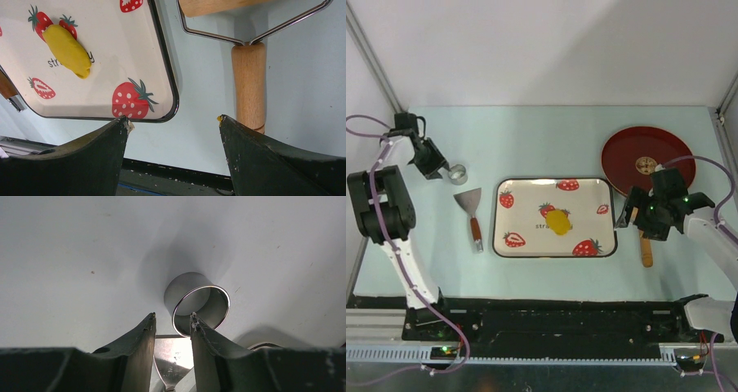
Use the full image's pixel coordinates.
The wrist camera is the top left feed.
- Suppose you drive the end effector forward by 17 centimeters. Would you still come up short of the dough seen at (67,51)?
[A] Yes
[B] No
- B
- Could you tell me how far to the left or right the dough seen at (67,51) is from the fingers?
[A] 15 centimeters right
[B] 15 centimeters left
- B
